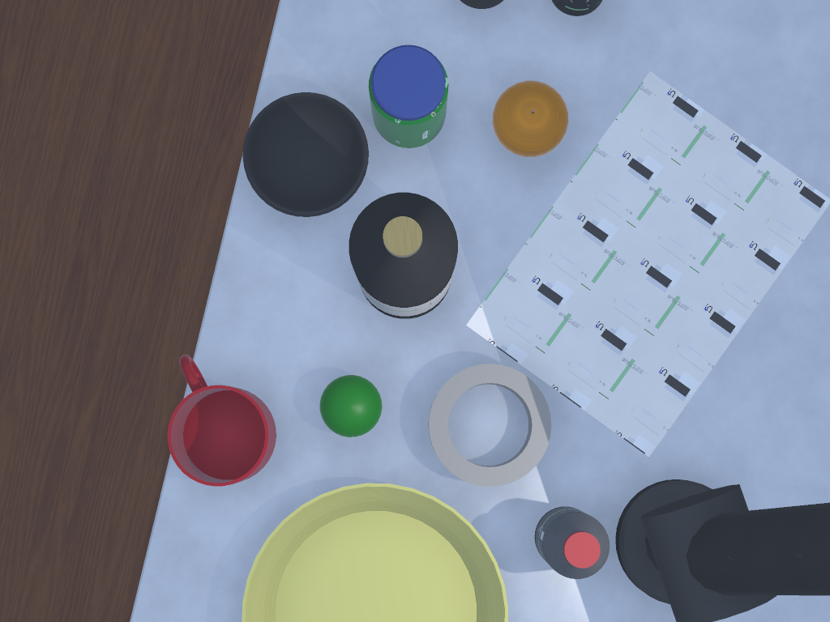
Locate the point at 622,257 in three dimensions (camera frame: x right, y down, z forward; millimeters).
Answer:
(195, -50, 1618)

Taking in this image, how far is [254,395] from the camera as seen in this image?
159.8cm

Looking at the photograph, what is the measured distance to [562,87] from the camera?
1629 mm

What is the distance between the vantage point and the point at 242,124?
2.495 m

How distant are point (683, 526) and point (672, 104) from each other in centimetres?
44.1

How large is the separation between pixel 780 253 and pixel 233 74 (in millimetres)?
1107

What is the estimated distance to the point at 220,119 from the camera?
2.495 m

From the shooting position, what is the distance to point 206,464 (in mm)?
1602

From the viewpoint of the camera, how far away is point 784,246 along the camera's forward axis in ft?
5.311

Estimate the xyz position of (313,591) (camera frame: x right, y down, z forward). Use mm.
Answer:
(-94, 259, 1594)

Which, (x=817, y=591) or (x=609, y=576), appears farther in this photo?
(x=609, y=576)

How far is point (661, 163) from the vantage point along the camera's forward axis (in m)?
1.624

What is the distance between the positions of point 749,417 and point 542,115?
0.342m

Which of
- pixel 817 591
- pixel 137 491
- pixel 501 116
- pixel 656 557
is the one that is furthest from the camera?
pixel 137 491

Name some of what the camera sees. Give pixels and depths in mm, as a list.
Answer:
- bowl [305,154]: 1621 mm
- jar [408,95]: 1477 mm

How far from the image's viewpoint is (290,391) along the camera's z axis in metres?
1.610

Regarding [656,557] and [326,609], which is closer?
[656,557]

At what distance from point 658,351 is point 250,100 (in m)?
1.057
